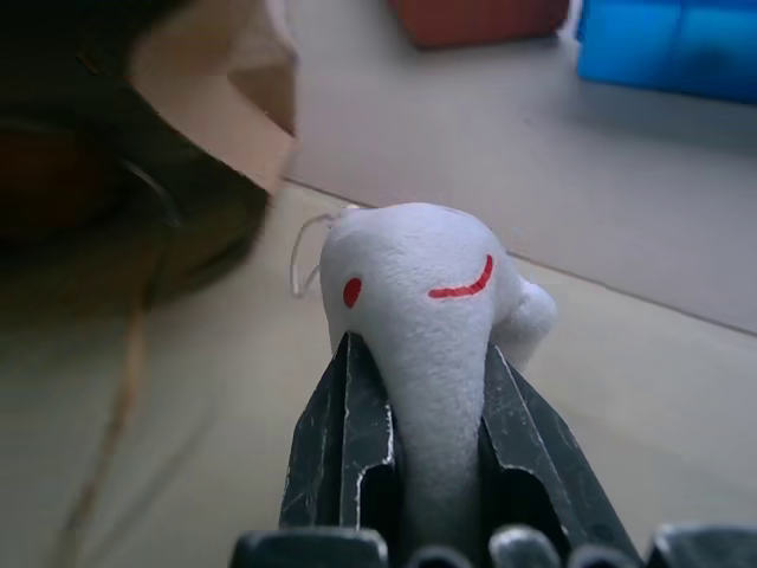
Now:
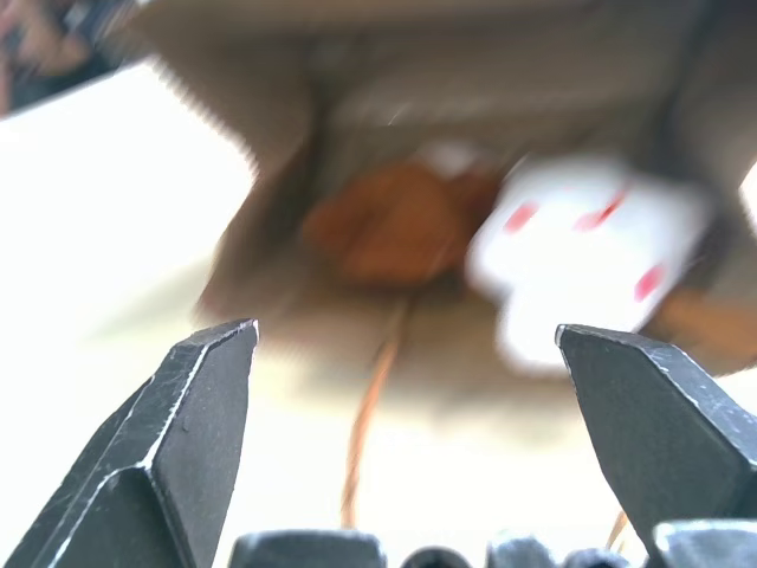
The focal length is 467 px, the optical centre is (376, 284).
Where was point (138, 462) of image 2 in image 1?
on the gripper
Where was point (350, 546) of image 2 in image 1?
on the gripper
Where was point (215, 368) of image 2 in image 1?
on the gripper
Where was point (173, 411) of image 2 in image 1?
on the gripper
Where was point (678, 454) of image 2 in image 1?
on the gripper
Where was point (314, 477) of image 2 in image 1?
out of view
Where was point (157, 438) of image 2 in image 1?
on the gripper
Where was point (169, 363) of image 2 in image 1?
on the gripper
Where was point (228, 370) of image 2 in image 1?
on the gripper
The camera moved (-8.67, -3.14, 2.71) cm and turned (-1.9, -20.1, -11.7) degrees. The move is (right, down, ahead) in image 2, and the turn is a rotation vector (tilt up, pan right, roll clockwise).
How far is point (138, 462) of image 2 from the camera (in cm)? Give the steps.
In image 1: it moves with the camera, so can't triangulate
Depth ≈ 5.6 cm
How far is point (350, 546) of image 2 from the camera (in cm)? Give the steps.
In image 1: it moves with the camera, so can't triangulate
Depth ≈ 5.5 cm
